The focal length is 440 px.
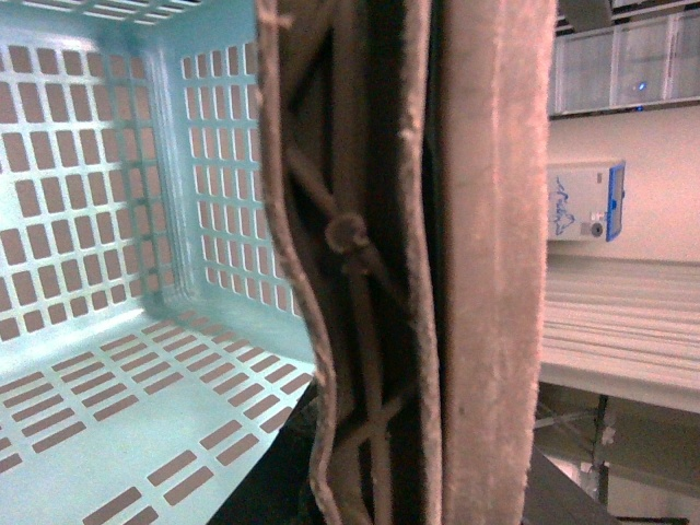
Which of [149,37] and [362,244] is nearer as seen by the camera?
[362,244]

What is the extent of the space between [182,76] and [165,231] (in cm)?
11.1

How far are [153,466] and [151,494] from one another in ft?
0.054

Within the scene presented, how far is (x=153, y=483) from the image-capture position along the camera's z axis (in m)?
0.220

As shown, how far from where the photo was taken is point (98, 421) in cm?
25.0

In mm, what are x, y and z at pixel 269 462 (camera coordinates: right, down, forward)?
(-13, 32, 72)

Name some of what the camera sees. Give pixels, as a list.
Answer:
- brown basket handle (492, 219)

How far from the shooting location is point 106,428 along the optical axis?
24.7 centimetres

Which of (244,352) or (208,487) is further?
(244,352)

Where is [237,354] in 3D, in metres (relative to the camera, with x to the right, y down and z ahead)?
(-0.078, 0.061, 0.307)

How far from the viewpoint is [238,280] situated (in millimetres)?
332

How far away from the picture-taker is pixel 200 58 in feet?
0.930

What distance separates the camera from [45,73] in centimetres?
25.3

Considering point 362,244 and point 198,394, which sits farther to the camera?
point 198,394

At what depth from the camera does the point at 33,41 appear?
24.5 centimetres

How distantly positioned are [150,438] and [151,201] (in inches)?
6.46

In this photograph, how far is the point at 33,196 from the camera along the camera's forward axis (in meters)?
0.263

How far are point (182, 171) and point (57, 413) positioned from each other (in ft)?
0.580
